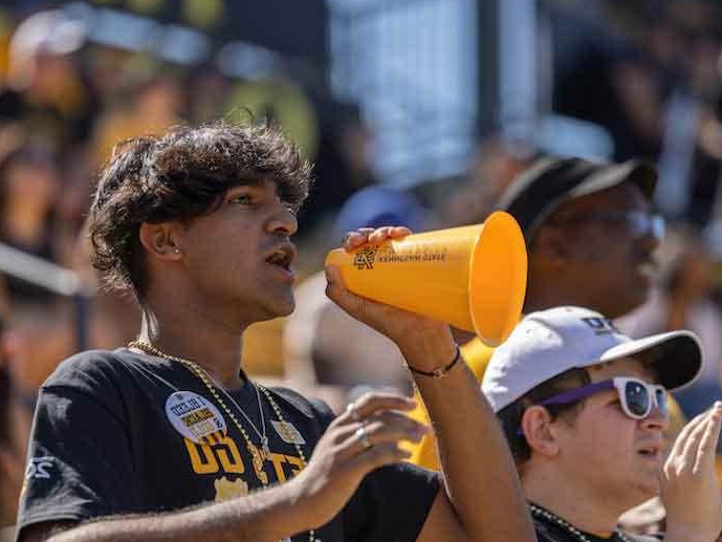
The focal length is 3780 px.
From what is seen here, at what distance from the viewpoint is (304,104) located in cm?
2517

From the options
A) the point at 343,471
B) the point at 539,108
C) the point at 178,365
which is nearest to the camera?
the point at 343,471

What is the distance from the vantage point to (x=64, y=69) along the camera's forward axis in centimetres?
2035

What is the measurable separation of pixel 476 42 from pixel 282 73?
80.4 inches

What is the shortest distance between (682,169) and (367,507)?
20.2 metres

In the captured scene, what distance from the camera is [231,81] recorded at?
24.4m

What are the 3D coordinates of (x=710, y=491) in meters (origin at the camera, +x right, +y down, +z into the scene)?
(0.67, 0.42, 7.20)

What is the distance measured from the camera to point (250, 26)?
25387 mm

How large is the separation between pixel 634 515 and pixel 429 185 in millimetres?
18410

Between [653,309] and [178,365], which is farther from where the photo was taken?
[653,309]

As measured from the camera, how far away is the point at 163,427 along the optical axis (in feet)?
20.3

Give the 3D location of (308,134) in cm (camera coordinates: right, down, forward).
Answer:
(-34, -90, 2488)

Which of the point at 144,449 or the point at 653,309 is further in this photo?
the point at 653,309

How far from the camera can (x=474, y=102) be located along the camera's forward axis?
27075 millimetres

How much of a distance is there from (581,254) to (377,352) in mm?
4803

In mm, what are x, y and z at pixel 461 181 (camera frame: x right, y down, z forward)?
(711, -630, 26773)

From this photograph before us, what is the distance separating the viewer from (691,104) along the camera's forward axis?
88.2ft

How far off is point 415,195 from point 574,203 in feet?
55.5

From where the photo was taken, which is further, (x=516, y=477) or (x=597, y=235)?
(x=597, y=235)

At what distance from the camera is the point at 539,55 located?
26.5 m

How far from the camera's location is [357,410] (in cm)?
558

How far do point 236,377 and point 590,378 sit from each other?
4.40 feet

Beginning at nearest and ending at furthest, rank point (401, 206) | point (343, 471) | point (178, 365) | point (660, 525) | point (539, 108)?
point (343, 471) → point (178, 365) → point (660, 525) → point (401, 206) → point (539, 108)
